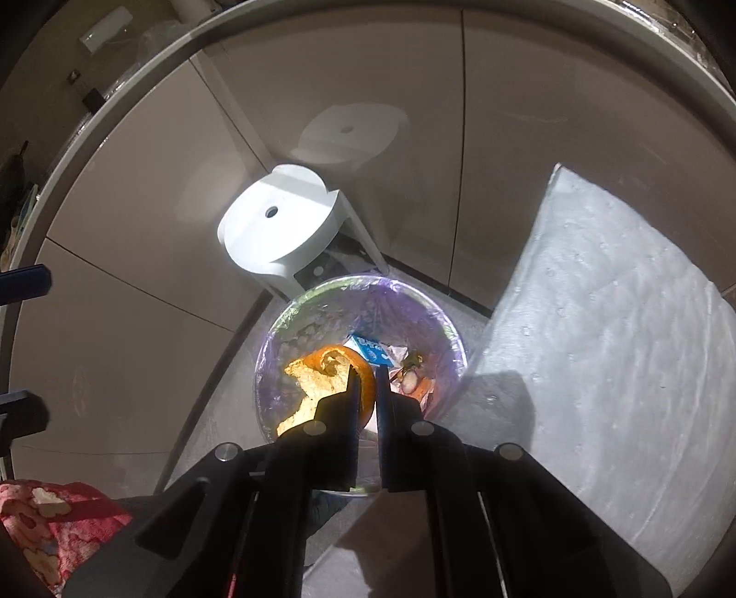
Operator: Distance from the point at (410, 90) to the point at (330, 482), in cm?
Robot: approx. 39.4 cm
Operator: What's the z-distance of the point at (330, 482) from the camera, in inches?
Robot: approx. 2.6 in
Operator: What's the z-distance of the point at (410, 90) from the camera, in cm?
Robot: approx. 28.6 cm
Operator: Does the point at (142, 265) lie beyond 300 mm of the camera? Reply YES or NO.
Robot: YES
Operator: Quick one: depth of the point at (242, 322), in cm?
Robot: approx. 94.0 cm
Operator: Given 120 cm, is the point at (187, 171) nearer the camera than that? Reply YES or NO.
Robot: YES
